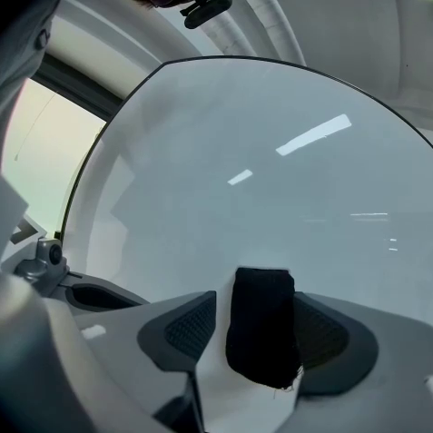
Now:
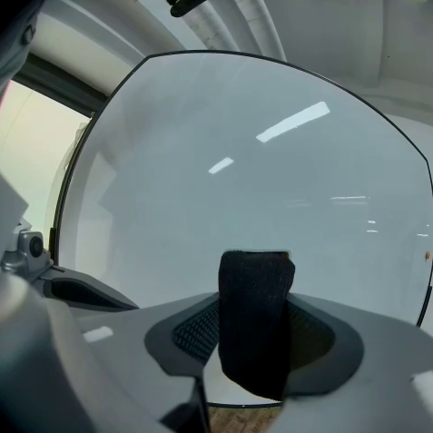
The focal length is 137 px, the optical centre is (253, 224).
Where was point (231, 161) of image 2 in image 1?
[250, 173]
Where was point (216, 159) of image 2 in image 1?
[234, 171]
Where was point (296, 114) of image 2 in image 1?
[318, 126]
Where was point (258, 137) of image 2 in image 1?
[277, 150]
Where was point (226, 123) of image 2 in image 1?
[243, 132]
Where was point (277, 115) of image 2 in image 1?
[298, 126]
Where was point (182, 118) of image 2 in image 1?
[197, 126]
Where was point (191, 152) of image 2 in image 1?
[203, 163]
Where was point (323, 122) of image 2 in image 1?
[345, 134]
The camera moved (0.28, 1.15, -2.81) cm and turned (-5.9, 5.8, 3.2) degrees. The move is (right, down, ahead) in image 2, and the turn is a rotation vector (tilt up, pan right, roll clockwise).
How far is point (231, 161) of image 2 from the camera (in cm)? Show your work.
Match in image 1: (250, 173)
Lens distortion: small
With the camera's turn undone = (250, 173) rotated by (5.9, -5.8, -3.2) degrees = (232, 156)
Disparity in y = 156 - 161 = -5 px, too small to triangulate
Estimated depth ≈ 20.6 cm
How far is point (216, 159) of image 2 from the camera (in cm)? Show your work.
Match in image 1: (234, 171)
Lens distortion: too large to triangulate
Estimated depth ≈ 20.3 cm
